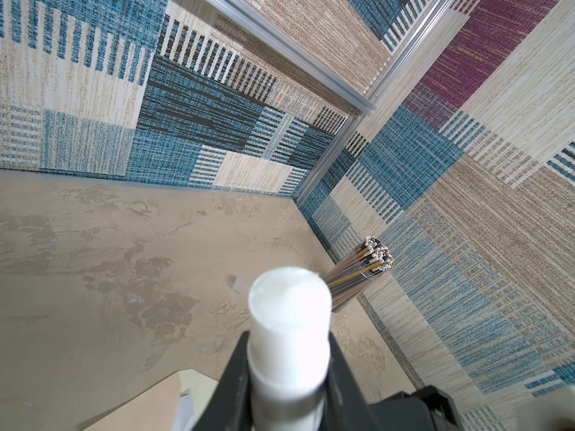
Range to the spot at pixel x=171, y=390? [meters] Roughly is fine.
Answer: 0.33 m.
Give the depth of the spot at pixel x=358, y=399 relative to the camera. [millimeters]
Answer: Close to 63 mm.
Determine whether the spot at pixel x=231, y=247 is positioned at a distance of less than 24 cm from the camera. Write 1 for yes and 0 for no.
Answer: 0
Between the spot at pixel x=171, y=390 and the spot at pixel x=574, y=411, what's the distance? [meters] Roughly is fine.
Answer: My estimate is 0.38 m.
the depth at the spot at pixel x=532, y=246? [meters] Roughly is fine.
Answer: Estimated at 0.49 m.
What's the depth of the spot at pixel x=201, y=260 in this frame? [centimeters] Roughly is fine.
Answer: 49 cm or so.
